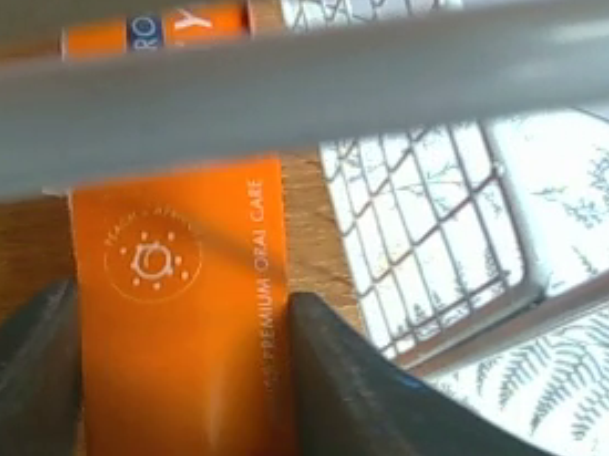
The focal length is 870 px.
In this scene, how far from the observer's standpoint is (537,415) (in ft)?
1.464

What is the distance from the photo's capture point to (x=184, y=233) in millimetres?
133

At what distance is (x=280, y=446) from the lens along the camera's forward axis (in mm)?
129

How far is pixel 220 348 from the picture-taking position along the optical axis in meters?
0.131

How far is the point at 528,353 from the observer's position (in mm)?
455

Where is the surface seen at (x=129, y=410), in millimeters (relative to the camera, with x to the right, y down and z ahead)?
(-26, 27, 127)

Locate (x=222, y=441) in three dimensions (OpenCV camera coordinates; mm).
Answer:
(-12, 31, 128)

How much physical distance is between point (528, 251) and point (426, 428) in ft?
0.122

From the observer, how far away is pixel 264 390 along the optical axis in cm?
13.1

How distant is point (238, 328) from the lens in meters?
0.132

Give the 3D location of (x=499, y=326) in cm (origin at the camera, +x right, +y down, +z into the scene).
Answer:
(2.7, 1.4, 12.8)

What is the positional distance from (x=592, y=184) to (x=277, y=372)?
39.4 centimetres

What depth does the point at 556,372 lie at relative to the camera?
455 millimetres

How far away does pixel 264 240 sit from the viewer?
0.446 ft

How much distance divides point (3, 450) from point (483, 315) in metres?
0.074
